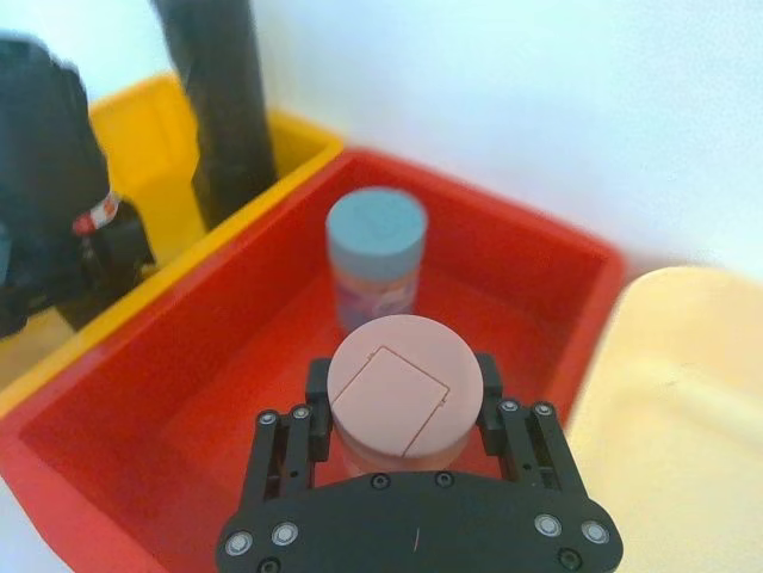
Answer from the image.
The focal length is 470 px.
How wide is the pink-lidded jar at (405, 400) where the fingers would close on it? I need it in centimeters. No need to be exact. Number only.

5

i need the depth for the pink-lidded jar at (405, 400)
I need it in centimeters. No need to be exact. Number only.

15

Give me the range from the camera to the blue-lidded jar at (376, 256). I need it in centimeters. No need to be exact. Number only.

22

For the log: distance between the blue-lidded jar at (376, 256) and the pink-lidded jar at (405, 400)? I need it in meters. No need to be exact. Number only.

0.09

